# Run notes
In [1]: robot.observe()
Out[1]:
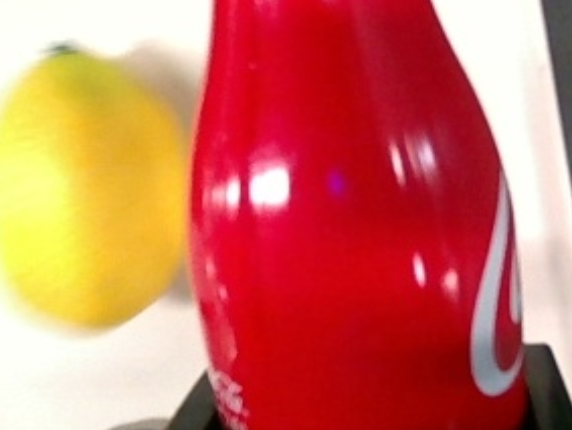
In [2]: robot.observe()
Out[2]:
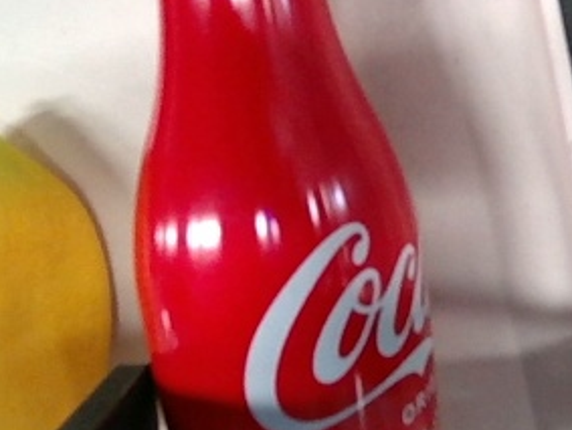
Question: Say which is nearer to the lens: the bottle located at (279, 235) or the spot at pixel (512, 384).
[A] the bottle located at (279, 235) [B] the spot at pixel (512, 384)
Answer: [A] the bottle located at (279, 235)

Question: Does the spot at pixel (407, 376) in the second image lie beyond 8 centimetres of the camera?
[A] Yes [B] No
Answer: [A] Yes

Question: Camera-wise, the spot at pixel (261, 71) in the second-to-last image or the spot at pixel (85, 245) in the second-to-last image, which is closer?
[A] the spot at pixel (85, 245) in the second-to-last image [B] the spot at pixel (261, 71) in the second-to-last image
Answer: [B] the spot at pixel (261, 71) in the second-to-last image

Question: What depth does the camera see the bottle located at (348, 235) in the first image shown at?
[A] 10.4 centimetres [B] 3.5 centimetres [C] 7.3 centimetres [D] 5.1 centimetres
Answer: [A] 10.4 centimetres

